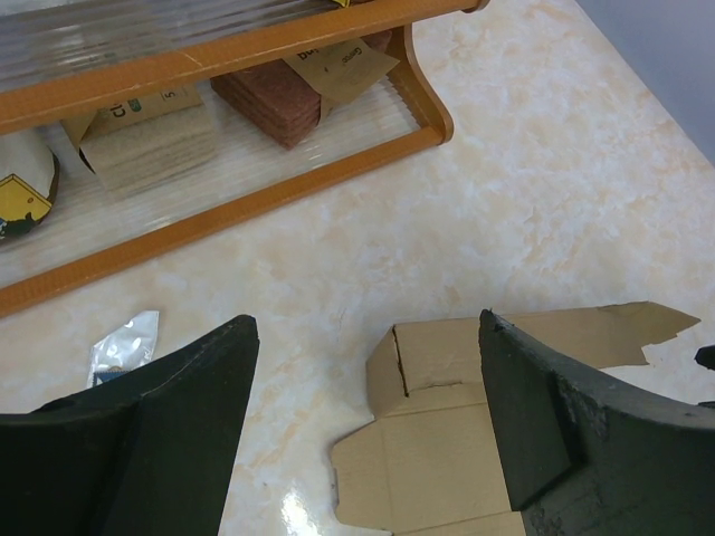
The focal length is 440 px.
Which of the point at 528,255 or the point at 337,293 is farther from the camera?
the point at 528,255

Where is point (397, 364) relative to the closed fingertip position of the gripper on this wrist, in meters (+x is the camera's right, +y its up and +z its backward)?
(0.023, -0.047, -0.153)

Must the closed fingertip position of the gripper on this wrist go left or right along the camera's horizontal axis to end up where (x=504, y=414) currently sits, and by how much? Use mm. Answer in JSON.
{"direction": "right", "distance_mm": 38}

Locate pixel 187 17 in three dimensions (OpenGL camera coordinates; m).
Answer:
(-0.117, 0.167, -0.287)

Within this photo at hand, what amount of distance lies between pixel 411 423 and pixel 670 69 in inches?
23.62

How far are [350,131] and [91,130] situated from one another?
0.232 meters

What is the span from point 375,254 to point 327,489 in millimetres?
211

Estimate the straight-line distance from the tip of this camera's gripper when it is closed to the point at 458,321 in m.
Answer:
0.189

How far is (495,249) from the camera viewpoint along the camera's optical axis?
17.93 inches

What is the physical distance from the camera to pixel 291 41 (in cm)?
28.7

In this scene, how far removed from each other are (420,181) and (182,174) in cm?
23.6

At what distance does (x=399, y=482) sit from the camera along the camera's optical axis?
1.182 feet

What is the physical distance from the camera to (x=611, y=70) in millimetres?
586

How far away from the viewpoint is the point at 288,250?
408 mm

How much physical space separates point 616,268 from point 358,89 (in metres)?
0.340

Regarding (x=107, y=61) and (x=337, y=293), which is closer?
(x=107, y=61)

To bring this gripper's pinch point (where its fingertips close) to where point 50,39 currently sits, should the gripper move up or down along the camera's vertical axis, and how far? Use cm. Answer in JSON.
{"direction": "up", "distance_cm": 15.6}

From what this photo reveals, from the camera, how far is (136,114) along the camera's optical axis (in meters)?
0.341

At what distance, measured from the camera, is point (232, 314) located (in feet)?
1.243

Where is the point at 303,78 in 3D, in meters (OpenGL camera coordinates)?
(-0.053, 0.168, -0.383)

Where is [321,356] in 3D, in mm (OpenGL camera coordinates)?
(-37, -77, -383)

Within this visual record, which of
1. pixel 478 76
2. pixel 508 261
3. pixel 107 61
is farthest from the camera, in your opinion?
pixel 478 76

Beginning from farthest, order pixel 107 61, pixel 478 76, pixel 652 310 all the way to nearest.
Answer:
1. pixel 478 76
2. pixel 652 310
3. pixel 107 61

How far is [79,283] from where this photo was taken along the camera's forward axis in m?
0.342

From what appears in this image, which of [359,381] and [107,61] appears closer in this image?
[107,61]

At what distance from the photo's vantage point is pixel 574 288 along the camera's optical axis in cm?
46.1

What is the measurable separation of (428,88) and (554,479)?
434mm
